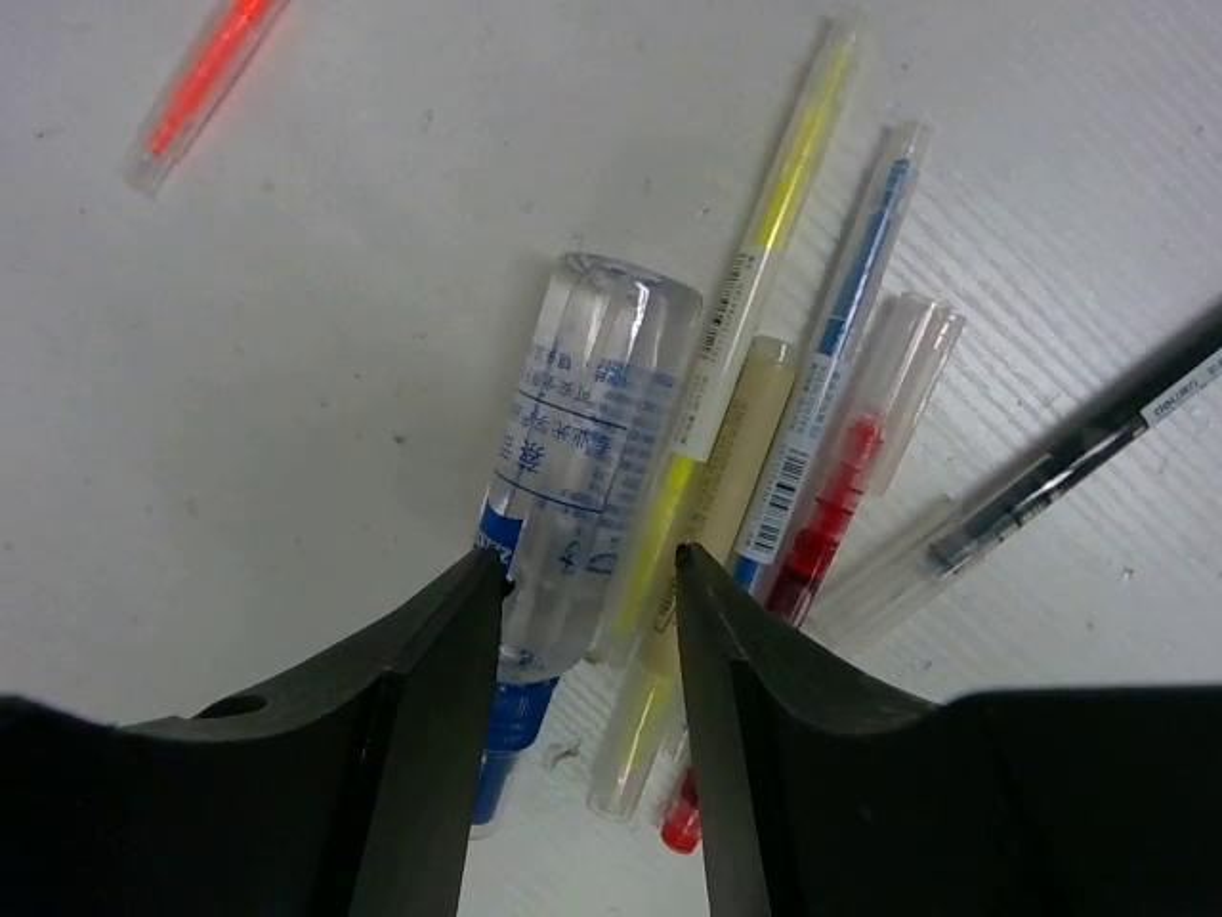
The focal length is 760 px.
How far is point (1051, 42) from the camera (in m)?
0.158
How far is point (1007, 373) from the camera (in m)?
0.168
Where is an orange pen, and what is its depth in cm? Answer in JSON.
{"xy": [222, 67], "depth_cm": 17.0}
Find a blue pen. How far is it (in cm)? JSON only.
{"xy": [881, 214], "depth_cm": 16.5}
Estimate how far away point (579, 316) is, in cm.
14.9
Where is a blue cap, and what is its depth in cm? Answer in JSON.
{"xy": [520, 705], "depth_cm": 16.3}
